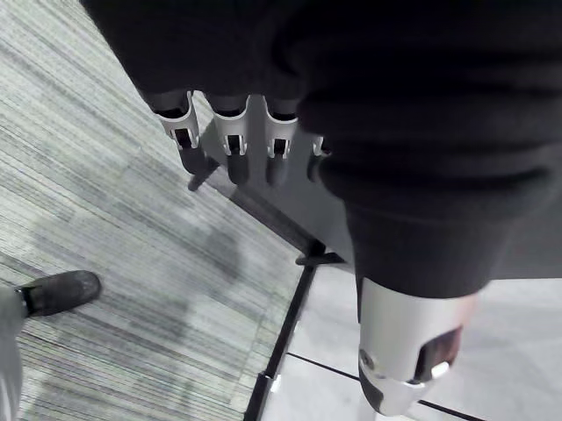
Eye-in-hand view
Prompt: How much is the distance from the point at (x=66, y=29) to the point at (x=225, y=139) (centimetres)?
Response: roughly 72.8 centimetres

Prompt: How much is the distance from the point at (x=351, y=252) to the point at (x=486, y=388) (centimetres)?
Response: roughly 29.6 centimetres

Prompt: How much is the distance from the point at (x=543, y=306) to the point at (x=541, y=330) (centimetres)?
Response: roughly 3.4 centimetres

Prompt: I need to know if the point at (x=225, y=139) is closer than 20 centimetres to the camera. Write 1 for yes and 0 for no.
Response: 1

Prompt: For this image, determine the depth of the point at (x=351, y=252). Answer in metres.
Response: 0.573 metres from the camera.

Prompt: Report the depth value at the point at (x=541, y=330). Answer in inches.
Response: Roughly 14.2 inches.

